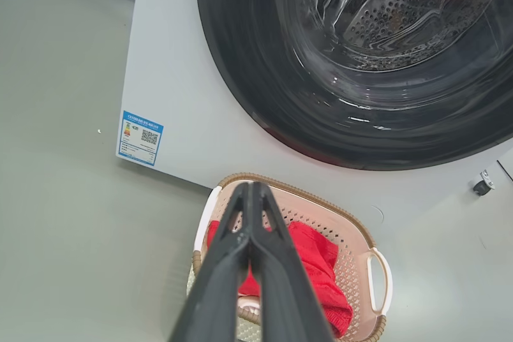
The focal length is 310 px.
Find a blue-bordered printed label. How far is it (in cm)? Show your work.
Pixel: (141, 131)
Endpoints: (120, 132), (159, 144)
Size in pixels = sqrt((159 - 120)^2 + (144 - 132)^2) = 41 px
True size: about 6.9 cm
Depth = focal length * true size / size in pixels = 310 * 6.9 / 41 = 52.2 cm
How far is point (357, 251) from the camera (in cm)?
55.2
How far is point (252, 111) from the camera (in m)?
0.452
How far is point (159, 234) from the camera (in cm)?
56.3
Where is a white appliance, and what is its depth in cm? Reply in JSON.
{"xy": [189, 134], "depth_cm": 53.2}
